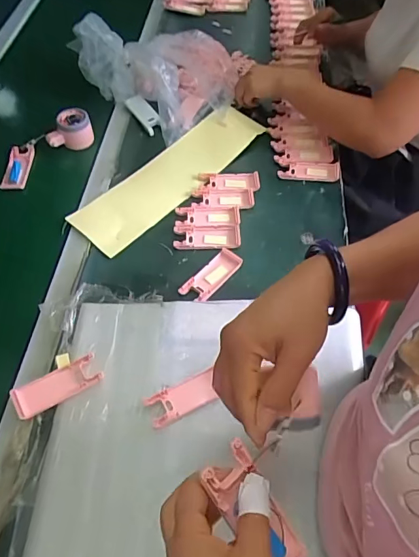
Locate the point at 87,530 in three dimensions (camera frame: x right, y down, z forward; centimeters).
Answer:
(-13.1, 27.3, 46.2)

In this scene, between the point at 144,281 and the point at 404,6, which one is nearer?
the point at 144,281

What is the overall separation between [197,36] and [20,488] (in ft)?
2.920

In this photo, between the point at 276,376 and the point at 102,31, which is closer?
the point at 276,376

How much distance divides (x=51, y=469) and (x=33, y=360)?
6.11 inches

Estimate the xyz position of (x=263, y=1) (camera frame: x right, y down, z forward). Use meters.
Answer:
(0.149, -0.759, 1.169)

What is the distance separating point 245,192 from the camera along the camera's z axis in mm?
740

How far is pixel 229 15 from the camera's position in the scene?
3.591 feet

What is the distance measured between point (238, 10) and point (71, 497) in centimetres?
118.2

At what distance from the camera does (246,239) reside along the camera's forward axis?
2.225ft

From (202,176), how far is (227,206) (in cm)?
7.6

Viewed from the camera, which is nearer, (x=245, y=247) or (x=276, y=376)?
(x=276, y=376)

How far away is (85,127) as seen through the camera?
0.776 metres

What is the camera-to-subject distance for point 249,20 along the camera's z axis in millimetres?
1105

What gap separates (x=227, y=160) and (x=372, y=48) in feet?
1.235

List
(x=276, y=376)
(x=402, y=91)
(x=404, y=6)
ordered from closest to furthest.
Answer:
(x=276, y=376) → (x=402, y=91) → (x=404, y=6)

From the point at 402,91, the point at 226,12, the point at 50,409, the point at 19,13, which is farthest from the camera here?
the point at 19,13

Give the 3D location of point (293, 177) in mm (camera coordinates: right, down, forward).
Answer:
(151, -180, 765)

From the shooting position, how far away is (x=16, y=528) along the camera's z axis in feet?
1.504

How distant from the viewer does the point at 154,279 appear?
650 millimetres

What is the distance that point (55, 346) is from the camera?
56.1cm

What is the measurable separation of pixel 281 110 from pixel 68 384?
0.648 metres

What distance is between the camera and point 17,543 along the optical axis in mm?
453
